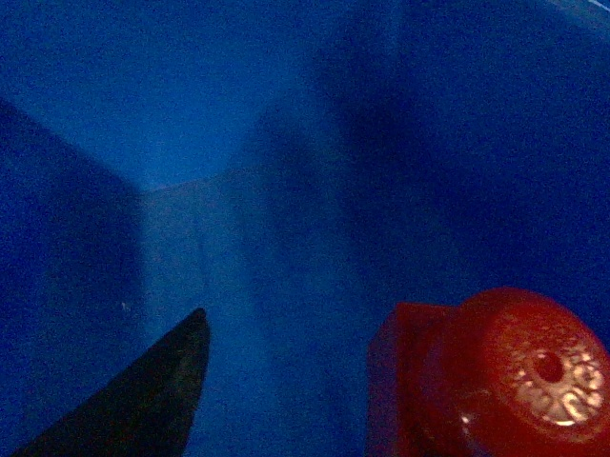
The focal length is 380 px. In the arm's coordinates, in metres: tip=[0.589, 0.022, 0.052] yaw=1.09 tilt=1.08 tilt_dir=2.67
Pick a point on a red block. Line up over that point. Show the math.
Red block: pixel (496, 382)
Where the gripper would land: (333, 405)
Gap right in the picture ≈ 0.025 m
Gap up in the picture ≈ -0.021 m (as if seen from straight overhead; perspective puts the point's pixel above the landing spot)
Picture right, in the arm's axes = (cos(yaw), sin(yaw)) = (cos(1.09), sin(1.09)) = (0.462, 0.887)
Picture up, in the arm's axes = (-sin(yaw), cos(yaw)) = (-0.887, 0.462)
Move = gap right × picture right + gap up × picture up = 0.025 × (0.462, 0.887) + (-0.021) × (-0.887, 0.462) = (0.030, 0.012) m
Target = tip + move = (0.589, 0.022) + (0.030, 0.012) = (0.619, 0.034) m
Distance to move = √(0.030² + 0.012²) = 0.032 m
Lined up to begin with (within 0.02 m)? 0.032 ≥ 0.02, so no
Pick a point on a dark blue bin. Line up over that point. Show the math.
Dark blue bin: pixel (287, 143)
Where the gripper would land: (333, 405)
Gap right in the picture ≈ -0.039 m
Gap up in the picture ≈ 0.223 m
Picture right, in the arm's axes = (cos(yaw), sin(yaw)) = (cos(1.09), sin(1.09)) = (0.462, 0.887)
Picture up, in the arm's axes = (-sin(yaw), cos(yaw)) = (-0.887, 0.462)
Move = gap right × picture right + gap up × picture up = -0.039 × (0.462, 0.887) + 0.223 × (-0.887, 0.462) = (-0.216, 0.068) m
Target = tip + move = (0.589, 0.022) + (-0.216, 0.068) = (0.373, 0.090) m
Distance to move = √((-0.216)² + 0.068²) = 0.226 m
Lined up to begin with (within 0.02 m)? 0.226 ≥ 0.02, so no
